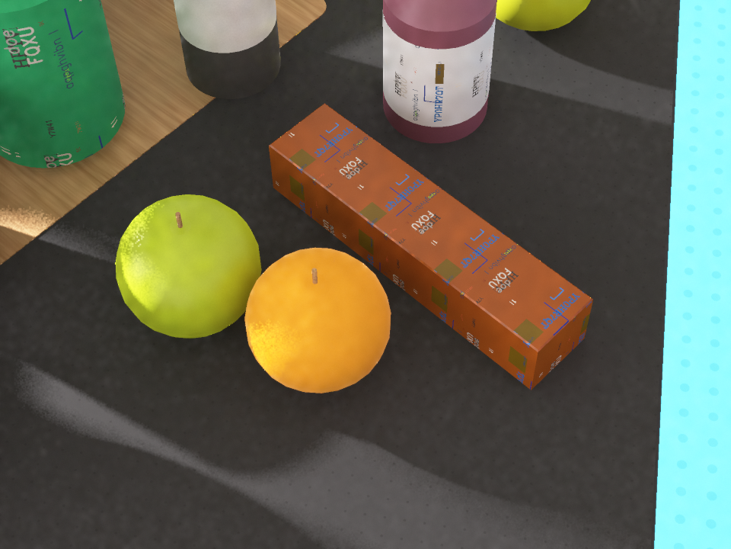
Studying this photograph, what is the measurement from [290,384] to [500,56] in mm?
284

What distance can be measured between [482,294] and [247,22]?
0.221 meters

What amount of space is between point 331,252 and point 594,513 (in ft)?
0.607

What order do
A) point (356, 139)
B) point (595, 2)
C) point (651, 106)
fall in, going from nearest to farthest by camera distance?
point (356, 139) → point (651, 106) → point (595, 2)

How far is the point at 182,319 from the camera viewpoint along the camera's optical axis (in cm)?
67.0

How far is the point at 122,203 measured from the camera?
76.7 cm

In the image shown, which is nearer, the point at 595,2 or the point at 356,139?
the point at 356,139

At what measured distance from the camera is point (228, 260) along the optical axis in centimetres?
66.8

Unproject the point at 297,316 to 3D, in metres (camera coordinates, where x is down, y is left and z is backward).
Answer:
(0.020, 0.033, -0.641)

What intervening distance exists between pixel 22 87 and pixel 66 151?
58mm

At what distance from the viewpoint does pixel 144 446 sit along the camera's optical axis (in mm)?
675

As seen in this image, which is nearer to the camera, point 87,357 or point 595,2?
point 87,357

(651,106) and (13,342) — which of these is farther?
(651,106)

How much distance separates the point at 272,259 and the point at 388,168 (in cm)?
8.4

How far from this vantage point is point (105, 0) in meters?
0.864

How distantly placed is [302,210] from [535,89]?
0.559 feet

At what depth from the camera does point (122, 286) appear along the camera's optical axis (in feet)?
2.223

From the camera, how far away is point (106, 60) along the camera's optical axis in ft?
2.461

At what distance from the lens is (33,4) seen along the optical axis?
2.216 feet

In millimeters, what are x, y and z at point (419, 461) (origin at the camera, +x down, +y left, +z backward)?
(95, -28, -668)

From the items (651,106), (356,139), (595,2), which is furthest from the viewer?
(595,2)

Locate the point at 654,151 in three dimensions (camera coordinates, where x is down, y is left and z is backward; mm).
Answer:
(-73, -173, -784)

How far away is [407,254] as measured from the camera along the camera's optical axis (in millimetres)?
697
